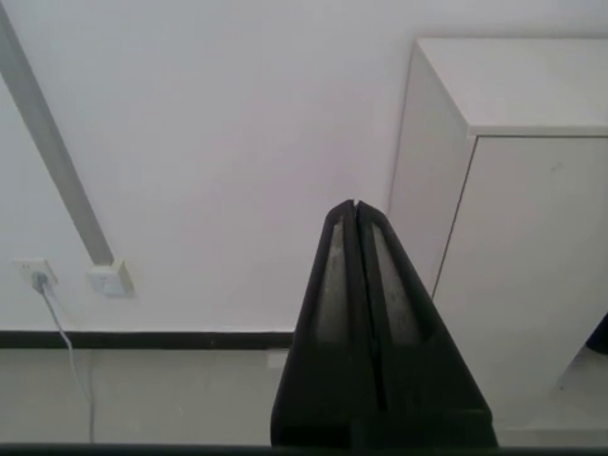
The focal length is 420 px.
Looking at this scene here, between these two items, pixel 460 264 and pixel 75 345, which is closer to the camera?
pixel 460 264

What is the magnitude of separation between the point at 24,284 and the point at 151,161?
51.9 cm

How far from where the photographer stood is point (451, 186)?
0.462 metres

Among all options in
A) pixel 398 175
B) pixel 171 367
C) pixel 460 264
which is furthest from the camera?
pixel 171 367

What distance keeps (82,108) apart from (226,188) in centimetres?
27.6

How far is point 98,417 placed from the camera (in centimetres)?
104.7

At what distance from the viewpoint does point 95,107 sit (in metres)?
0.721

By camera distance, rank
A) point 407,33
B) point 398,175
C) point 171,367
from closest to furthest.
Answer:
point 407,33, point 398,175, point 171,367

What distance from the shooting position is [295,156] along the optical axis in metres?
0.773

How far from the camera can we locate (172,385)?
1.099 metres

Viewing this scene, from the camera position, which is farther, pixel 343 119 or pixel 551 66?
pixel 343 119

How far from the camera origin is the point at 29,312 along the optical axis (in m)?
1.086

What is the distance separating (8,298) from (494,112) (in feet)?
3.828

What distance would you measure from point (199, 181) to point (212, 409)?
23.66 inches

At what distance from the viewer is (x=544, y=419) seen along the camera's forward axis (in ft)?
2.871

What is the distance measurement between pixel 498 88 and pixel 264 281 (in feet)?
2.244

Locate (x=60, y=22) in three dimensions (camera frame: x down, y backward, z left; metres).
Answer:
(-0.310, -0.640, 0.366)

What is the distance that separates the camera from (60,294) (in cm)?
103.8

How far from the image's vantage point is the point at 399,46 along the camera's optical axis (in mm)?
644

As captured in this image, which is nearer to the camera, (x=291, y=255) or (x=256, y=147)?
(x=256, y=147)

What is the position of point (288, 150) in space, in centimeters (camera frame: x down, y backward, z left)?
(-14.2, -76.4, 2.8)

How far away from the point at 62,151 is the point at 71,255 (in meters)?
0.281

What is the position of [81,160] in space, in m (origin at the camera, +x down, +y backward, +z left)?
(-0.126, -0.789, 0.413)
